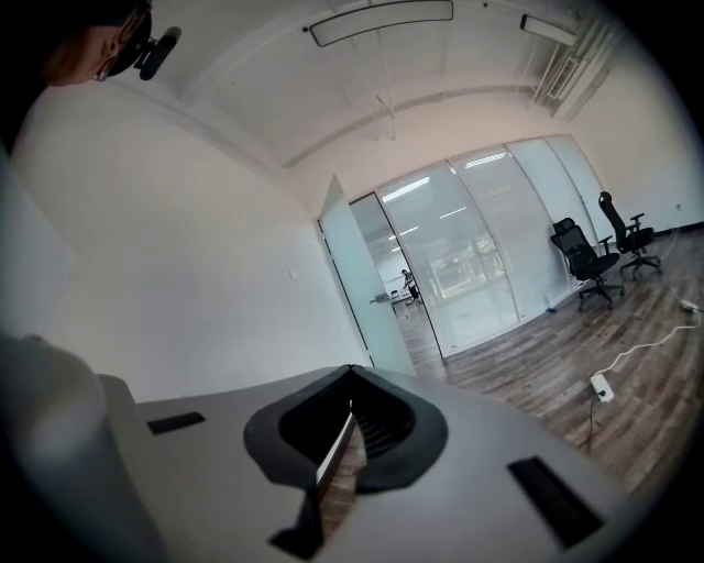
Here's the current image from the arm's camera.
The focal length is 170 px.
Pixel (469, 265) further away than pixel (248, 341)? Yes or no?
yes
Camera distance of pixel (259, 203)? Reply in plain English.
Around 1.27 metres.
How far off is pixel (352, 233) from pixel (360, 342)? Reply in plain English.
1.41 metres
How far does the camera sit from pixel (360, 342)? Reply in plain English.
Somewhere near 2.13 metres.
